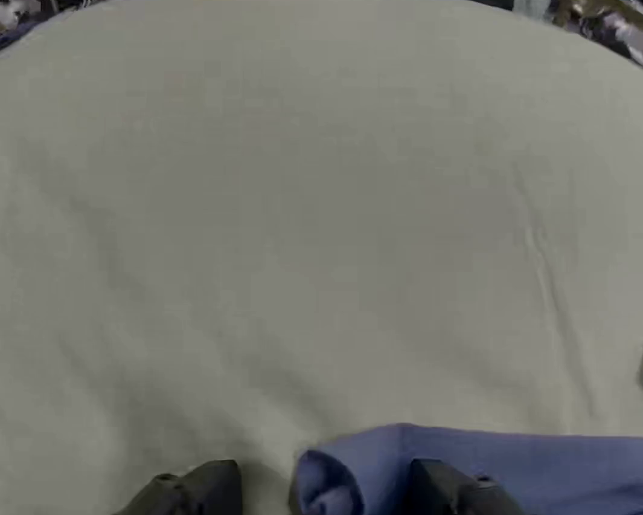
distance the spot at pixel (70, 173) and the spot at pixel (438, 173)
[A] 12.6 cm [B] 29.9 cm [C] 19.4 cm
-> [B]
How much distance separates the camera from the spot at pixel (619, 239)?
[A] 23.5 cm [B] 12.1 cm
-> [A]
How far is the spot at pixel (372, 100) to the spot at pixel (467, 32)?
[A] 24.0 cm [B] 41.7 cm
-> [A]
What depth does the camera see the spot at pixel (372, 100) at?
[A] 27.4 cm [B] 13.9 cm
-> [A]
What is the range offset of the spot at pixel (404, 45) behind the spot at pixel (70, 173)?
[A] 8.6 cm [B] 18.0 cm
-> [A]
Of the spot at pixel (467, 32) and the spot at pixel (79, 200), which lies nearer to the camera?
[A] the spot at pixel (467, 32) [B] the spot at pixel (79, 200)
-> [B]
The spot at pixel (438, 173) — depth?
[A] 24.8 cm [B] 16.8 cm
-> [A]
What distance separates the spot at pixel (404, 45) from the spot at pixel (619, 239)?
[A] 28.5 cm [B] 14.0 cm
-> [A]
